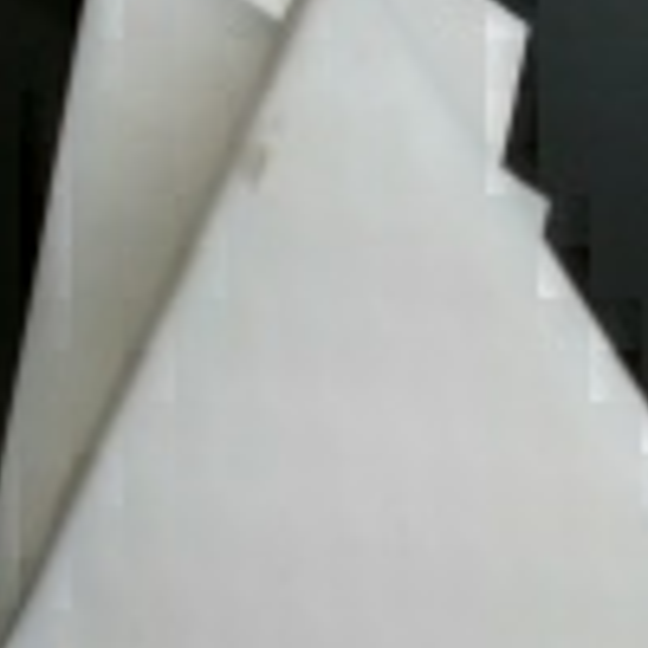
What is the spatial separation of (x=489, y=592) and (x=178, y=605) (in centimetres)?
3.0

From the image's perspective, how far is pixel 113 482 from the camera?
0.095 metres

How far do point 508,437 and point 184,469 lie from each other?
3.1 cm

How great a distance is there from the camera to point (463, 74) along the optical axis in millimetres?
230

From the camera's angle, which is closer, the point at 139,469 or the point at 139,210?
the point at 139,469

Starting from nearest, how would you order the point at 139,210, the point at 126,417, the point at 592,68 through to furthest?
the point at 126,417 → the point at 139,210 → the point at 592,68

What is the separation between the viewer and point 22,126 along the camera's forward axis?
9.95 inches

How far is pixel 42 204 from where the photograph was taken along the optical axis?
10.03 inches

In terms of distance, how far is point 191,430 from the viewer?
0.312 feet

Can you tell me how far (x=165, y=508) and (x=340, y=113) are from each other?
2.6cm

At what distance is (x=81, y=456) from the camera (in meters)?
0.125

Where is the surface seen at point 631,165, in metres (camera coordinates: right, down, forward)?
(0.082, -0.024, 0.272)

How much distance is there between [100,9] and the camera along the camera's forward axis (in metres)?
0.121

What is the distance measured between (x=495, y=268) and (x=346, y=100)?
1.7cm

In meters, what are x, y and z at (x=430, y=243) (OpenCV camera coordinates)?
(0.010, -0.004, 0.096)

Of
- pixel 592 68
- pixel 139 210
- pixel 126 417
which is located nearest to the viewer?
pixel 126 417

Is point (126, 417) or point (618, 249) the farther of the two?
point (618, 249)

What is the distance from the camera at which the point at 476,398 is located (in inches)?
3.84

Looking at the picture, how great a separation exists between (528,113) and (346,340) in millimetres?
182

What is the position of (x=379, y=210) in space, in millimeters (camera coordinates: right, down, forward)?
(5, -6, 95)

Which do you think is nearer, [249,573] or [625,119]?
[249,573]

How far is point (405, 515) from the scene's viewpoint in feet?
0.321

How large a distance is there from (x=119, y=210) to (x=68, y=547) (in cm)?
3.4
